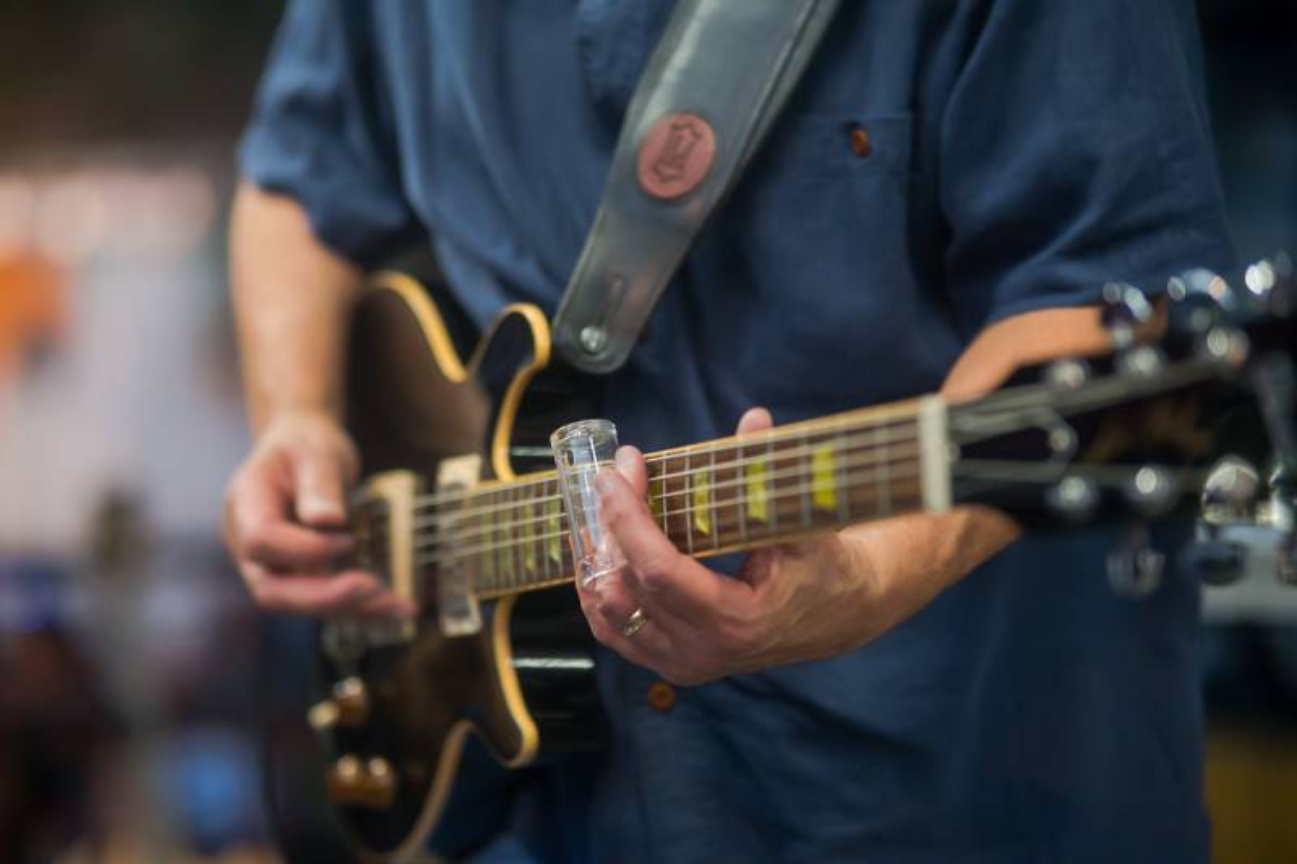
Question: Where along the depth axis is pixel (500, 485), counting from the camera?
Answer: 1.121 m

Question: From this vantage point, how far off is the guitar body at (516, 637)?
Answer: 1.126 m

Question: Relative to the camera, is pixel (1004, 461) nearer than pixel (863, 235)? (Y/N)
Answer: Y

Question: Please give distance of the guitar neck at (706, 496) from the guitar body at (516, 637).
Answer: 0.195 m

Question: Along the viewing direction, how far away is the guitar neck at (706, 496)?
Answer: 0.971 m

